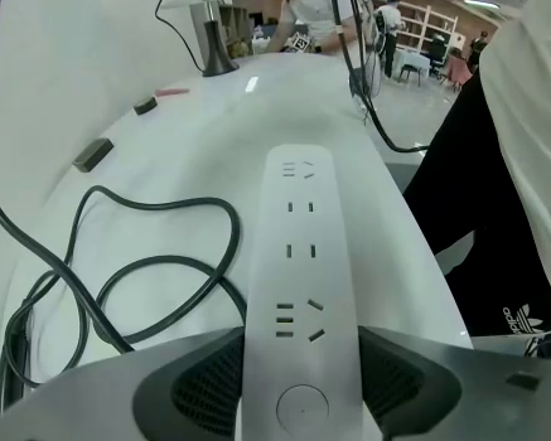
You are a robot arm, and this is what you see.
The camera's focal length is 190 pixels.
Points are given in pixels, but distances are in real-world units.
[request] How far does point [330, 253] sit from point [280, 381]? Tell me briefly.
[reply] It's about 67 mm.
[request] Tell me how far into the scene the white power strip @ [299, 253] sits, measured from the camera. Tell me briefly. Not visible? Then just say "not visible".
[reply] 98 mm or so.
[request] With point [351, 168] as zero, what's the depth of point [339, 126]? Tell me briefly.
[reply] About 44 mm further away.
